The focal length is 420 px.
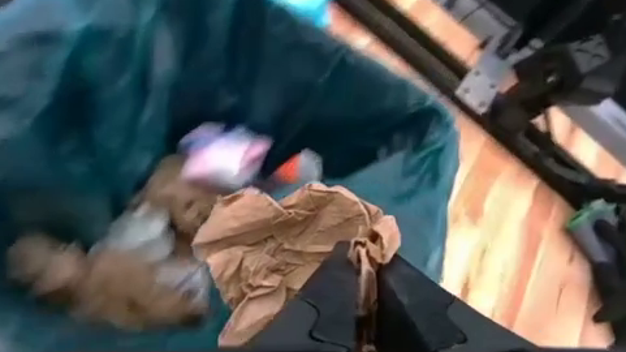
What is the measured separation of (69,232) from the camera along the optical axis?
8.46 inches

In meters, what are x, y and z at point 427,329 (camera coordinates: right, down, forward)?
(0.018, 0.024, 0.063)

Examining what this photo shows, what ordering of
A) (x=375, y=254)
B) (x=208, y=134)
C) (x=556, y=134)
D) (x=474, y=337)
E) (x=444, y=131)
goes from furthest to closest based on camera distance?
1. (x=556, y=134)
2. (x=208, y=134)
3. (x=444, y=131)
4. (x=375, y=254)
5. (x=474, y=337)

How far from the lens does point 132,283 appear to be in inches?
8.93

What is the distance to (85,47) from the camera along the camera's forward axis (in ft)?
0.601

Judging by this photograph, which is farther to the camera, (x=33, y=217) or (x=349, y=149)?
(x=349, y=149)

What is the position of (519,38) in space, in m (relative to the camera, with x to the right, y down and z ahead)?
(0.342, -0.227, 0.688)

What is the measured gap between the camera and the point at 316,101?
0.805 feet

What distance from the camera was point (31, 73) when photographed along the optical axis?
165 millimetres

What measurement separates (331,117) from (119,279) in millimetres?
147

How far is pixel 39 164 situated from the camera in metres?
0.177

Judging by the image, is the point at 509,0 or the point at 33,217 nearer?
the point at 33,217

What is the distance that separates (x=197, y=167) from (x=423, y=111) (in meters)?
0.130

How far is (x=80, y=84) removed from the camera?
0.612ft

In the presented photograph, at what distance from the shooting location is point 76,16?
179 millimetres

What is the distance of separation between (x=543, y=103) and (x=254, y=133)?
449 millimetres

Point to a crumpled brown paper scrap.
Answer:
(286, 248)

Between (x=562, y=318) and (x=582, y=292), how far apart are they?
0.061m
